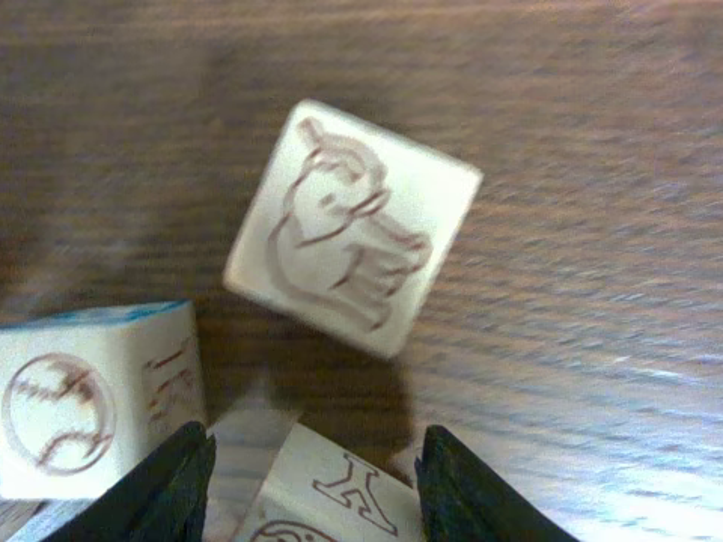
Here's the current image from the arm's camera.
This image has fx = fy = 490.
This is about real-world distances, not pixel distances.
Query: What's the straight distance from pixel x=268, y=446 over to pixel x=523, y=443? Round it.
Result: 0.05 m.
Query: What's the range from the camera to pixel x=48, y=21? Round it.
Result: 0.11 m.
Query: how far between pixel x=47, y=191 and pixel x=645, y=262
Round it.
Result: 0.13 m.
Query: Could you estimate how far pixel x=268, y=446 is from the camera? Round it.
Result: 0.11 m.
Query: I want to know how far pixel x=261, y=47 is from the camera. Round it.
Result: 0.11 m.
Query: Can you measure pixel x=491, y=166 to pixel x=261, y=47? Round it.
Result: 0.06 m.
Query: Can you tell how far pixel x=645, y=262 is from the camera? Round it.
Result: 0.10 m.
